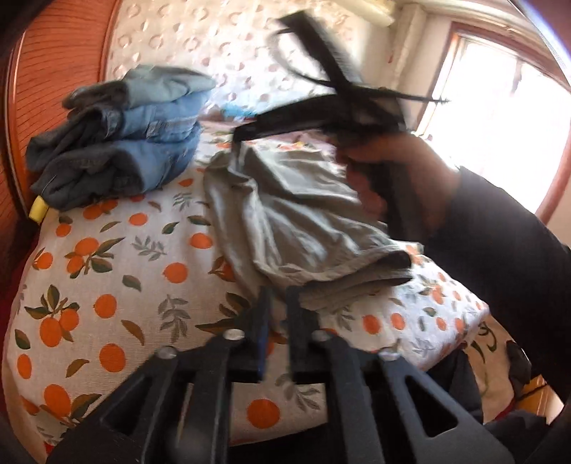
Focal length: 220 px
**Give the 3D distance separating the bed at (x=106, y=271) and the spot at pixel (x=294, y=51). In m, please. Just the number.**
2.276

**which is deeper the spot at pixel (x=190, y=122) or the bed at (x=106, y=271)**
spot at pixel (x=190, y=122)

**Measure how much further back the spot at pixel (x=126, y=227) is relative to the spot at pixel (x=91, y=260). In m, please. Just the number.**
0.039

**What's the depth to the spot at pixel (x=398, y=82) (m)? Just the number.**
1.630

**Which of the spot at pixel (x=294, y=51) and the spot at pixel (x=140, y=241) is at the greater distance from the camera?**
spot at pixel (x=294, y=51)

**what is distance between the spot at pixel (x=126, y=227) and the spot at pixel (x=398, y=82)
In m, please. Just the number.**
2.597

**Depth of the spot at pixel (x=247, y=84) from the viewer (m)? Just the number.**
1.684

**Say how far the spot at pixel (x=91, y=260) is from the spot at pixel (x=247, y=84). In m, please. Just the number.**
2.142

